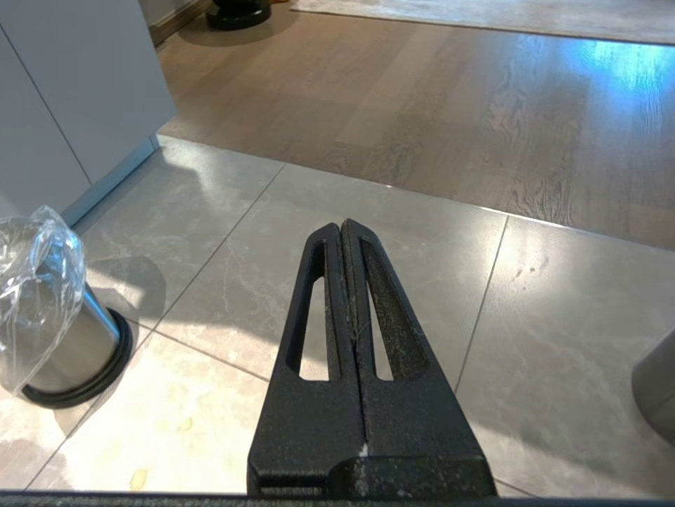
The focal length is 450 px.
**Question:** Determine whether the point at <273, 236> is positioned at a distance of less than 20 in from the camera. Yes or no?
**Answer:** no

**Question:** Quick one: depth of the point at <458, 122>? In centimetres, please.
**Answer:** 130.1 cm

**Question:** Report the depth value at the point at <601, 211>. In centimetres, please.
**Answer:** 105.2 cm

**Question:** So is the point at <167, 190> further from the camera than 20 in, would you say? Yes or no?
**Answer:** yes

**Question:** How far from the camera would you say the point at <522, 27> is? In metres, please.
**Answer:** 1.663 m

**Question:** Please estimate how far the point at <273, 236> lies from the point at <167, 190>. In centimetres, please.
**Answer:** 35.5 cm

